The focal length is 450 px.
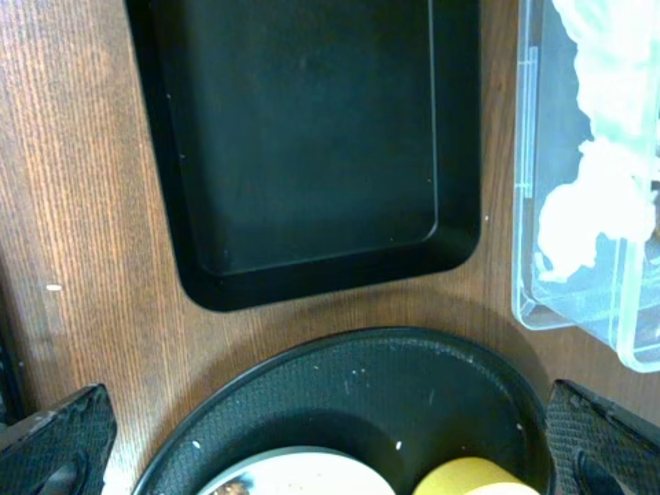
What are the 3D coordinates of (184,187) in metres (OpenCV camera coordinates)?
(-0.088, -0.036, 0.273)

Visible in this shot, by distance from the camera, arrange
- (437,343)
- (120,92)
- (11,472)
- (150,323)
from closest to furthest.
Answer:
(11,472) → (120,92) → (150,323) → (437,343)

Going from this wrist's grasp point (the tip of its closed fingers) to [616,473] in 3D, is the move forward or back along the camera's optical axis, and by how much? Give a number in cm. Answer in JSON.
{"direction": "back", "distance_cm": 2.2}

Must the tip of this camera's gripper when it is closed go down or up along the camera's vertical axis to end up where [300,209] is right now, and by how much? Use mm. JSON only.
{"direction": "up", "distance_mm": 59}

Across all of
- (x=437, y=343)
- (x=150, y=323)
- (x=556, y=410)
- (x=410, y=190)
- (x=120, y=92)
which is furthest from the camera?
(x=437, y=343)

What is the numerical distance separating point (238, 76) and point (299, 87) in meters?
0.037

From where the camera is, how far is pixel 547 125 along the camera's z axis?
0.325 m

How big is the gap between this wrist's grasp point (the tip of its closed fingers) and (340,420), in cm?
26.6

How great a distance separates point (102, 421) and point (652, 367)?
0.986 feet

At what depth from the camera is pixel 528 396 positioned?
1.231 ft

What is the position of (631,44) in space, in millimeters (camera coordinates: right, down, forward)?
(210, -141, 306)

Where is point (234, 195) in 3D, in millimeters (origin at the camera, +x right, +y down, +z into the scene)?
(-60, -32, 282)

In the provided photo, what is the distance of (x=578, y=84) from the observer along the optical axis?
31.8 centimetres

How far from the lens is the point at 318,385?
12.96 inches

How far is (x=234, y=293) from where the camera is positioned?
0.280 meters

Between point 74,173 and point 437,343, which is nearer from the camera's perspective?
point 74,173

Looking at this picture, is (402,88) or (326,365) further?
(326,365)

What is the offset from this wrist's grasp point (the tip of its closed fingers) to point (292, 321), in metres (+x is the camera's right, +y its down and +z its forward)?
(-0.027, 0.018, 0.220)

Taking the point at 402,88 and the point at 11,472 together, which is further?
the point at 402,88

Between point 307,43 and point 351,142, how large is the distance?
0.066 m

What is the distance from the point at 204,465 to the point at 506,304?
0.859 ft

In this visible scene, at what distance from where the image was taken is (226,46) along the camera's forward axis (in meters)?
0.261

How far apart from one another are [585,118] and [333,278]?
22.0 cm

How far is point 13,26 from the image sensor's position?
234 mm

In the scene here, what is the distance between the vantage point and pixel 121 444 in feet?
1.001

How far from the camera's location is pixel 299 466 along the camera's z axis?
0.336m
